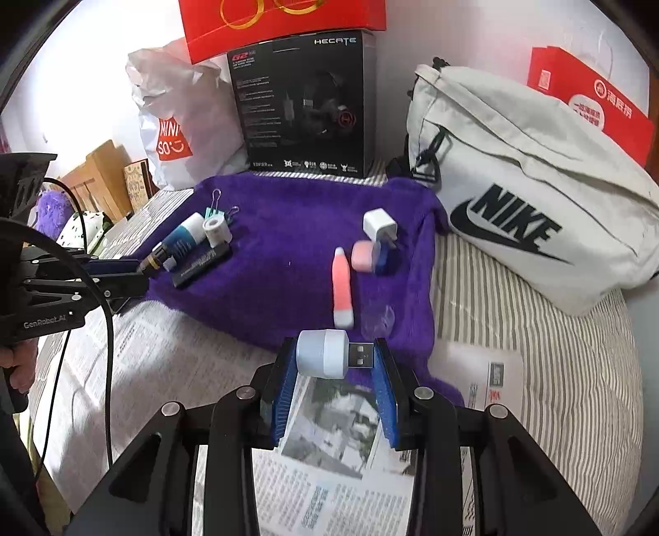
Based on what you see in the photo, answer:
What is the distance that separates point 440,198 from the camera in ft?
0.839

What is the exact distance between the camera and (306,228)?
11.59 inches

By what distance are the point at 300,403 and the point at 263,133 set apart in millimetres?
388

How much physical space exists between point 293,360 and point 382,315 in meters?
0.124

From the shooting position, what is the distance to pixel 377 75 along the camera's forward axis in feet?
0.988

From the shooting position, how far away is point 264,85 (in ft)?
0.930

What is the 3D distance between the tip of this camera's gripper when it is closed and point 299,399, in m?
0.077

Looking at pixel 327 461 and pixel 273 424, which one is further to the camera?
pixel 327 461

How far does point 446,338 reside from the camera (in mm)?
199

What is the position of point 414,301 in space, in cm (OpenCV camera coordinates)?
(6.2, 1.6, 18.9)

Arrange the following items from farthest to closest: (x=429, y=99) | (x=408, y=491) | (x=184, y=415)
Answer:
1. (x=429, y=99)
2. (x=408, y=491)
3. (x=184, y=415)

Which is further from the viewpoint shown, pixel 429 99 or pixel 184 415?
pixel 429 99

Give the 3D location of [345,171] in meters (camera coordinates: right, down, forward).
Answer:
(0.017, -0.170, 0.373)

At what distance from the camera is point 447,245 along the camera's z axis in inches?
10.71

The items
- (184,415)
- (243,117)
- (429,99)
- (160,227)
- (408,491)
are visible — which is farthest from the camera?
(243,117)

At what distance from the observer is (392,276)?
0.790ft

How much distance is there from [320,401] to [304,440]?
33mm

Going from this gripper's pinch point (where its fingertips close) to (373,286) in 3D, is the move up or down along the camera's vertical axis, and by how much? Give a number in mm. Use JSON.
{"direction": "up", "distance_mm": 31}

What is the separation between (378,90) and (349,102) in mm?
96

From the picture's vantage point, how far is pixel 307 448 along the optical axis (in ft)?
0.497

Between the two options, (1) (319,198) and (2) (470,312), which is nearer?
(2) (470,312)

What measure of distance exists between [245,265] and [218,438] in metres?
0.225

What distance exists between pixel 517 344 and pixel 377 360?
0.177 metres

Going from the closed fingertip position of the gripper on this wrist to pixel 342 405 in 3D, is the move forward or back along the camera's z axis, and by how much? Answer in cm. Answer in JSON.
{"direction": "forward", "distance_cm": 4.3}

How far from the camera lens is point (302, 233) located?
0.944 feet

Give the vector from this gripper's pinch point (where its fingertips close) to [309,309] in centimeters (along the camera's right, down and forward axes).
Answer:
(-2.3, -1.1, 9.4)

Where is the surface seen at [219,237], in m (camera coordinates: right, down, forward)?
(-0.136, -0.050, 0.275)
